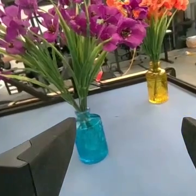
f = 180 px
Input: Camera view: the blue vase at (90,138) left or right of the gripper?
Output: left
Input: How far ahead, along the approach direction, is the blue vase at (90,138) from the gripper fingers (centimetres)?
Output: 19.5
